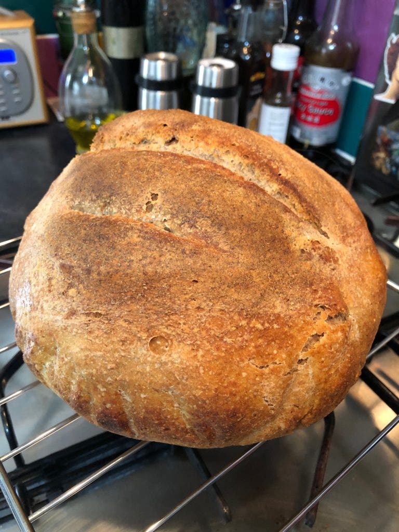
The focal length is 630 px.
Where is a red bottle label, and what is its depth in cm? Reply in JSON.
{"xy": [320, 104], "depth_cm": 78.3}
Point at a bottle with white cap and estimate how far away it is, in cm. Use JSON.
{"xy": [279, 92], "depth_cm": 77.0}
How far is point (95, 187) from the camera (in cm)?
50.7
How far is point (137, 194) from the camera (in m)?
0.497
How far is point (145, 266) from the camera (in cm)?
46.8
